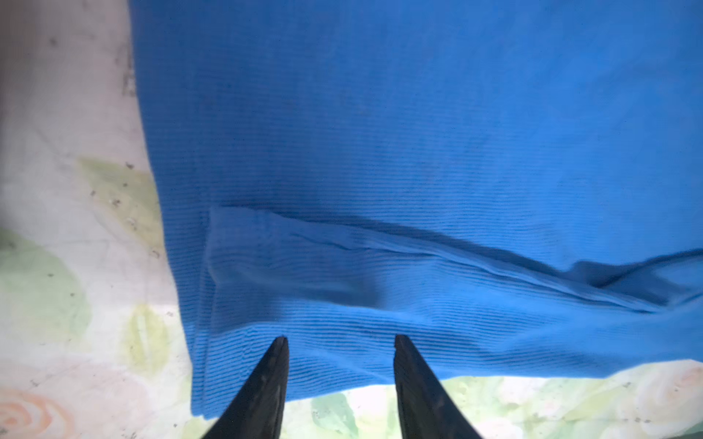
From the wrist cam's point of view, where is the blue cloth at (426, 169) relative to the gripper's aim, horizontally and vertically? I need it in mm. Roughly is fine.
Right by 35 millimeters / up by 57 millimeters
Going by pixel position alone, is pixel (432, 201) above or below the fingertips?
Above
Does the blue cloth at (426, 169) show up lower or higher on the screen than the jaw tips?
Higher
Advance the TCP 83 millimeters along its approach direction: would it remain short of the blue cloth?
No
